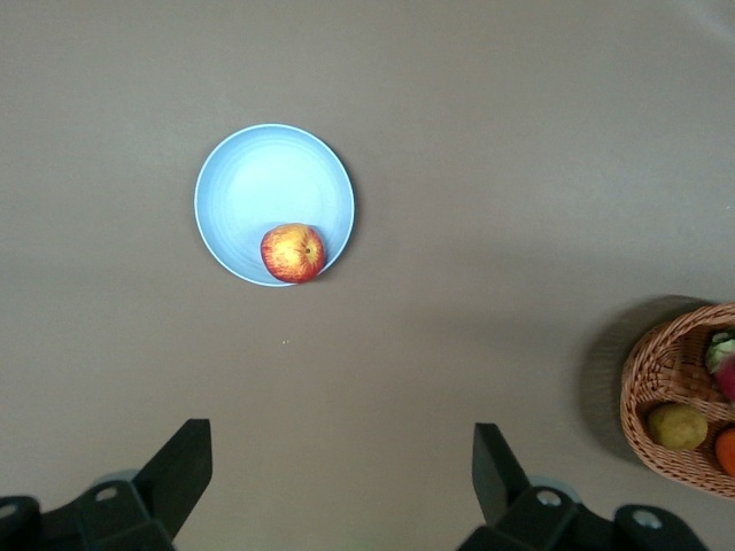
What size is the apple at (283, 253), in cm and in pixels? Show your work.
True size ≈ 7.5 cm
Edge pixels: (261, 253), (324, 253)
Size in pixels = 324 − 261 = 63 px
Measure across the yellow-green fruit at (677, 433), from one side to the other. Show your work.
True size ≈ 5.5 cm
Edge pixels: (677, 404), (677, 449)
Size in pixels = 449 − 404 = 45 px
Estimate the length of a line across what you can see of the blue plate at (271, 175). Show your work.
True size ≈ 19.7 cm
Edge pixels: (201, 234), (346, 174)
Size in pixels = √((346 − 201)² + (234 − 174)²) = 157 px
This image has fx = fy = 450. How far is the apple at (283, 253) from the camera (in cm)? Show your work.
Depth = focal length × true size / size in pixels = 450 × 7.5 / 63 = 53.6 cm
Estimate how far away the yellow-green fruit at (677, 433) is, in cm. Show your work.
Depth = focal length × true size / size in pixels = 450 × 5.5 / 45 = 55.0 cm
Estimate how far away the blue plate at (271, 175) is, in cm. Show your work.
Depth = focal length × true size / size in pixels = 450 × 19.7 / 157 = 56.5 cm
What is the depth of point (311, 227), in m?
0.57
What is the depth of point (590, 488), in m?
0.64
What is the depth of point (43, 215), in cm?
58.0
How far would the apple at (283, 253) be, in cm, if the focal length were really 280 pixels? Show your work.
Depth = focal length × true size / size in pixels = 280 × 7.5 / 63 = 33.3 cm
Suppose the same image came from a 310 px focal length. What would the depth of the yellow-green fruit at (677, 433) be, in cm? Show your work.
Depth = focal length × true size / size in pixels = 310 × 5.5 / 45 = 37.9 cm
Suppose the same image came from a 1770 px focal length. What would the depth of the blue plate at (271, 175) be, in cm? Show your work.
Depth = focal length × true size / size in pixels = 1770 × 19.7 / 157 = 222.1 cm
